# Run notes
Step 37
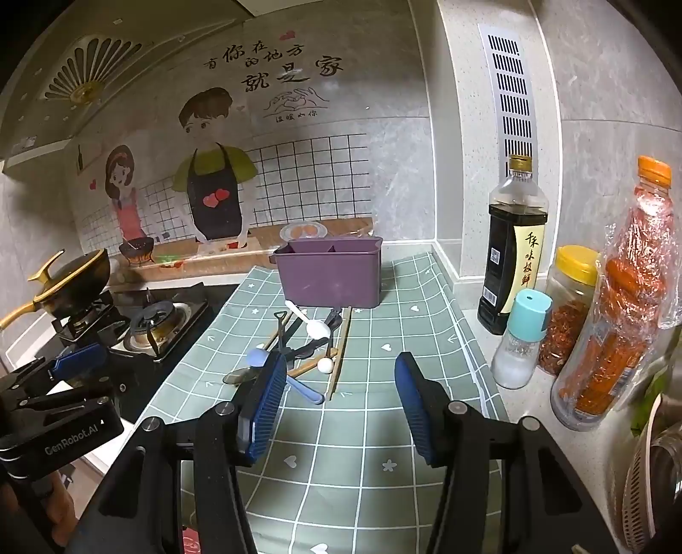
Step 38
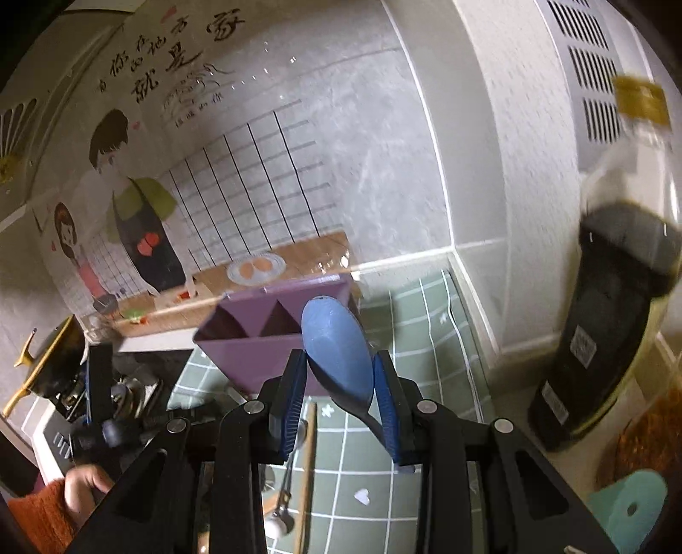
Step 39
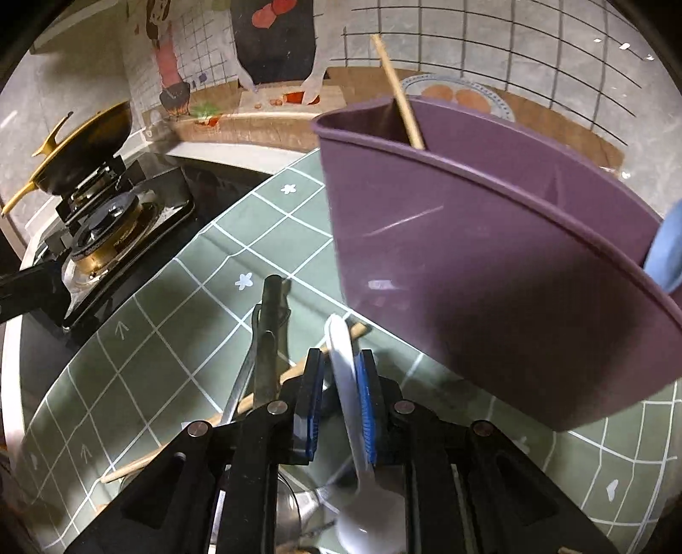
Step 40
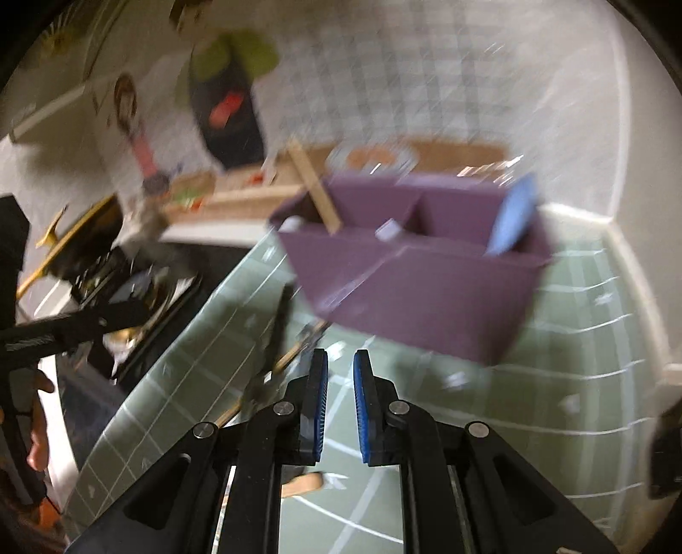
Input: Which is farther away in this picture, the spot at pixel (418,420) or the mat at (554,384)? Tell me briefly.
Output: It would be the mat at (554,384).
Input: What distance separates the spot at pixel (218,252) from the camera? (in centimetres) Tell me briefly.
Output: About 38.3 cm from the camera.
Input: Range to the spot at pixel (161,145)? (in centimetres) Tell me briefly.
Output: The spot at pixel (161,145) sits about 42.7 cm away.
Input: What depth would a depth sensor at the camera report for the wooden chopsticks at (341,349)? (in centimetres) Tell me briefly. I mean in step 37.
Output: 37.3 cm or so.
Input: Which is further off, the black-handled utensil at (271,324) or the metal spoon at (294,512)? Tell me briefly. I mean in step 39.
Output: the black-handled utensil
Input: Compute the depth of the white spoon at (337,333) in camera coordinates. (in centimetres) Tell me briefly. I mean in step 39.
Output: It's about 13.3 cm away.
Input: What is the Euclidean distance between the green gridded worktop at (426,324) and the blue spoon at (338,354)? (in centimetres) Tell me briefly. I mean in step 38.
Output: roughly 22.8 cm
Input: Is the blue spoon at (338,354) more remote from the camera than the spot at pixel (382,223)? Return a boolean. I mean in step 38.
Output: false
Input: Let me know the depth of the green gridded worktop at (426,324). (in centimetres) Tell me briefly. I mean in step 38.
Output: Somewhere near 31.4 cm.
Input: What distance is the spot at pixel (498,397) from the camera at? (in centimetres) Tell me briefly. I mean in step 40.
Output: Maybe 14.8 cm.
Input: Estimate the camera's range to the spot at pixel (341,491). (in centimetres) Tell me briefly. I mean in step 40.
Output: Approximately 12.9 cm.
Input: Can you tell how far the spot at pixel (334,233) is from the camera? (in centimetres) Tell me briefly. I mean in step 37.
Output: It's roughly 60.4 cm from the lens.
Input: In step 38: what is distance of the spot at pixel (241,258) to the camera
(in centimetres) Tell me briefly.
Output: Approximately 41.1 cm.
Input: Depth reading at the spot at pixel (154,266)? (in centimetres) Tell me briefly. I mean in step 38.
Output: Approximately 44.8 cm.
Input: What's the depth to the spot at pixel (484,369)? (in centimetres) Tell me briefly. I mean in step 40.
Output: I'd say 16.6 cm.
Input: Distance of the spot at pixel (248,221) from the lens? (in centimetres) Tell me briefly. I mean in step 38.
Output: About 37.1 cm from the camera.
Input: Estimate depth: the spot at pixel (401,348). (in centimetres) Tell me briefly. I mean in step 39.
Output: It's roughly 13.5 cm from the lens.
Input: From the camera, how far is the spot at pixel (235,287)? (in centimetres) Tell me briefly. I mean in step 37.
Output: Close to 58.6 cm.
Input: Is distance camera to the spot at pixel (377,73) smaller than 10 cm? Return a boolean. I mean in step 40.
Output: false
